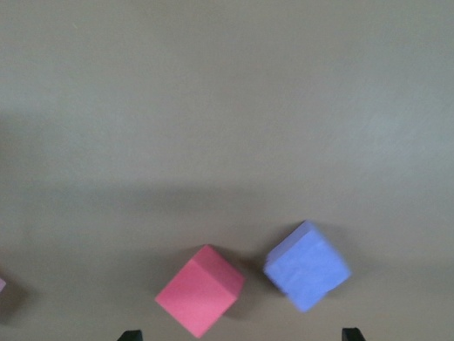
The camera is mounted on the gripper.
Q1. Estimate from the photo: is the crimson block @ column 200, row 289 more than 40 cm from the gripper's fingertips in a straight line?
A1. no

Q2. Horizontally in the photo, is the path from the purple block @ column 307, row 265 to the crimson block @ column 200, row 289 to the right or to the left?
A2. left

